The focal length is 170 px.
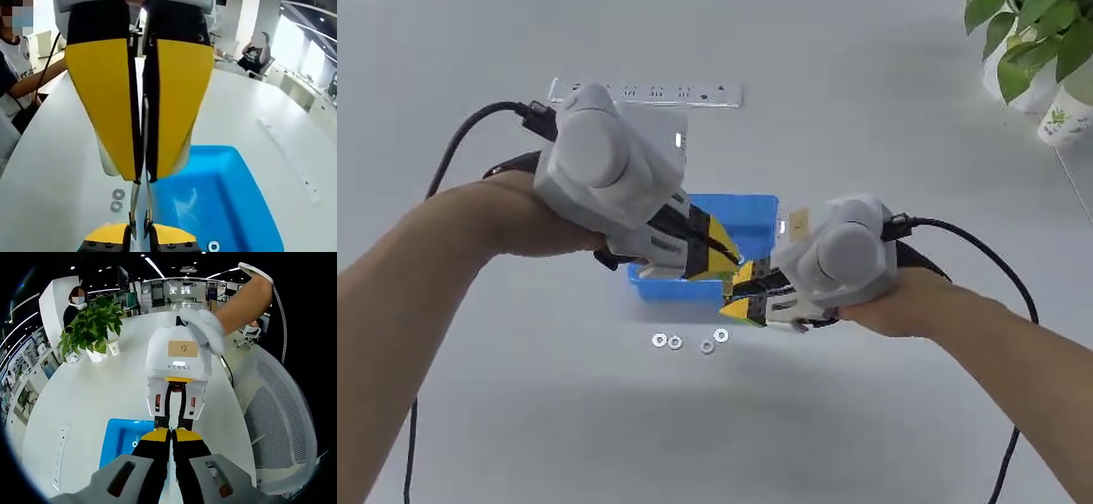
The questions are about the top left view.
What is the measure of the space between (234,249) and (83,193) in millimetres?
203

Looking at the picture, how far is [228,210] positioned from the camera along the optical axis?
20.4 centimetres

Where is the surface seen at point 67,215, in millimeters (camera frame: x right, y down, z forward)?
(-113, 102, 152)

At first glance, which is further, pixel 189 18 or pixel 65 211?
pixel 65 211

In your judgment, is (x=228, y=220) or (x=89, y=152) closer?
(x=228, y=220)

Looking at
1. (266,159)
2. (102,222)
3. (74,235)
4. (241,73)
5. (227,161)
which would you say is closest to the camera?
(74,235)

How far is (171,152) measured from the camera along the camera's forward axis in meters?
0.06

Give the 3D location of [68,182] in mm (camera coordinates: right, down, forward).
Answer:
(-130, 73, 189)

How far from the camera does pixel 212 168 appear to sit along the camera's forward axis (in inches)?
9.69

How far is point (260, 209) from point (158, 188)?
0.14m

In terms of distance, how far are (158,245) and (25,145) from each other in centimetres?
27.9

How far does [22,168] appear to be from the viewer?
0.18 meters

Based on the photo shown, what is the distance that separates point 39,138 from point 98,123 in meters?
0.28

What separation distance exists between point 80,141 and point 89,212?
130mm

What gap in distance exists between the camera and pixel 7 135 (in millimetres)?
201

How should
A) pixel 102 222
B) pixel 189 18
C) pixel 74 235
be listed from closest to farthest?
pixel 189 18
pixel 74 235
pixel 102 222

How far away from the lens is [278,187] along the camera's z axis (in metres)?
0.26

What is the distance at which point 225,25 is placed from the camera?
3421 mm

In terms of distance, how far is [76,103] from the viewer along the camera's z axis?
0.34 metres

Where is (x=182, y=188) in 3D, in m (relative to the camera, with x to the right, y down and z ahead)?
(0.020, 0.083, 0.221)

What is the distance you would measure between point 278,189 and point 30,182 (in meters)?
0.41

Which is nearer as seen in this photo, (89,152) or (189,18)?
(189,18)

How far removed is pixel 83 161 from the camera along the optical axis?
8.78 inches
